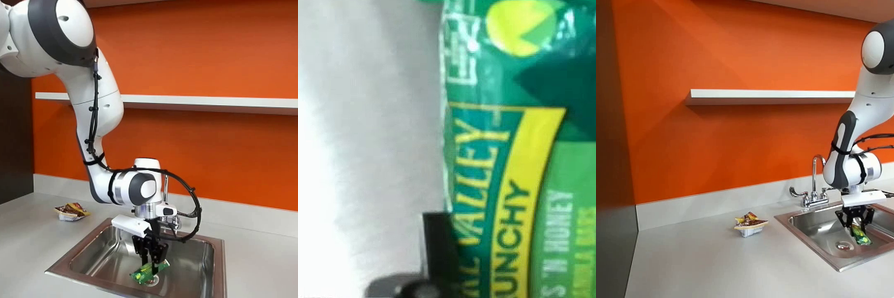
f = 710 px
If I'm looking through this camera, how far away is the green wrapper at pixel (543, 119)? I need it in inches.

5.6 inches

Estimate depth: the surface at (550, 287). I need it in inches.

5.9 inches

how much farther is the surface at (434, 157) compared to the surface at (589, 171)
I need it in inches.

3.6 inches

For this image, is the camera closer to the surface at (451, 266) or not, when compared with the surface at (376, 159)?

yes

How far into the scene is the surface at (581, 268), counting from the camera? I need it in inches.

5.9 inches

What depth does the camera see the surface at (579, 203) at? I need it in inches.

5.8 inches

